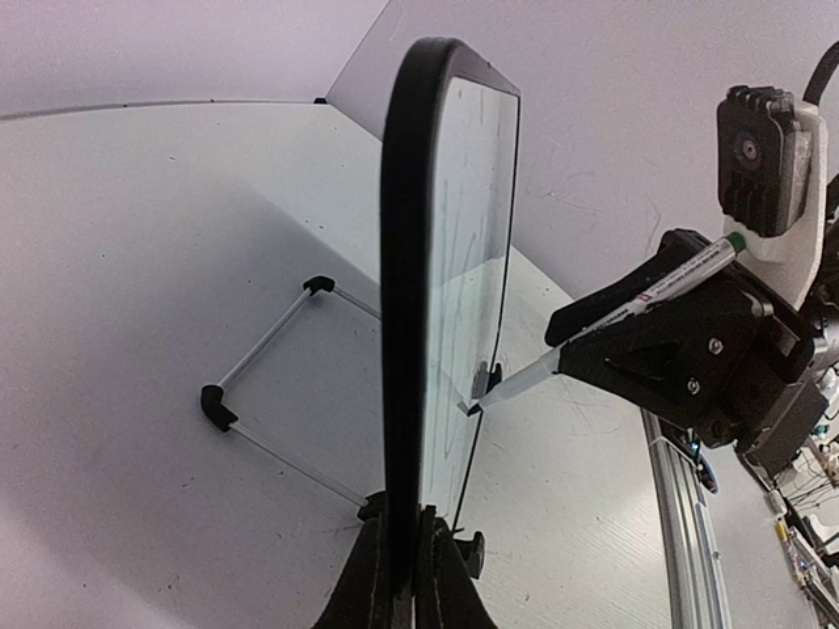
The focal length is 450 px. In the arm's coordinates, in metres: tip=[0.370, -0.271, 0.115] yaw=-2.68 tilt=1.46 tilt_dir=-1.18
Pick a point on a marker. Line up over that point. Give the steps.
Marker: pixel (721, 252)
Going straight down, the gripper lands at: (263, 625)
Error right in the image ≈ 0.088 m
Error up in the image ≈ 0.085 m
Image right, in the arm's axes = (cos(yaw), sin(yaw)) = (cos(-2.68), sin(-2.68)) = (-0.895, -0.445)
Image up, in the arm's axes = (-sin(yaw), cos(yaw)) = (0.445, -0.895)
Move = error right · image right + error up · image up = 0.088 · (-0.895, -0.445) + 0.085 · (0.445, -0.895) = (-0.041, -0.115) m
Goal = tip + move = (0.370, -0.271) + (-0.041, -0.115) = (0.329, -0.386) m
Length of the move = √((-0.041)² + (-0.115)²) = 0.122 m
Lined up to begin with (within 0.02 m)? 0.122 ≥ 0.02, so no
